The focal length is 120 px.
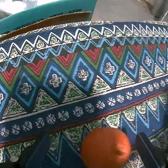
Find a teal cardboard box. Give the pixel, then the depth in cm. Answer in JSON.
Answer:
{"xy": [36, 18], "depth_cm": 25.8}

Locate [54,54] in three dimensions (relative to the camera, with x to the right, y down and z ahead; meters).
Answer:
(-0.037, -0.037, 0.148)

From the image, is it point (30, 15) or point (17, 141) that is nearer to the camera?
point (17, 141)

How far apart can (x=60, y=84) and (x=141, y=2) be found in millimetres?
1618

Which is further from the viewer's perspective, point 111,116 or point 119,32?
point 119,32

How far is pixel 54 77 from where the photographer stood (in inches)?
5.69

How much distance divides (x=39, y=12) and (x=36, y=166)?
0.302 m

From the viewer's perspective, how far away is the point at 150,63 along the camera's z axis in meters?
0.181

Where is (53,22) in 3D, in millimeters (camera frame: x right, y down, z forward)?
(-83, -166, 297)

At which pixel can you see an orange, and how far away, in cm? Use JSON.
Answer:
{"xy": [105, 149], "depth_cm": 9.1}

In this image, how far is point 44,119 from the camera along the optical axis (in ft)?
0.413

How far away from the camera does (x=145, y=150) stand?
0.260 ft

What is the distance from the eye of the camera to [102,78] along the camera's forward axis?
0.157 meters

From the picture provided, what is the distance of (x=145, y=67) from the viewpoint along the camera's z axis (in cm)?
17.7

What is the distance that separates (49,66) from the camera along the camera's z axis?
0.146 meters

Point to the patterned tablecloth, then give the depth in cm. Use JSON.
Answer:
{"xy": [72, 76], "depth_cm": 14.9}

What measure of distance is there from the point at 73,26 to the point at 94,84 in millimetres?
86

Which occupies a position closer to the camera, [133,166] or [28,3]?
[133,166]

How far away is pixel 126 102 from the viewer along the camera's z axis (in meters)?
0.152

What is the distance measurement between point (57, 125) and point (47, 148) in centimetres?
3.2
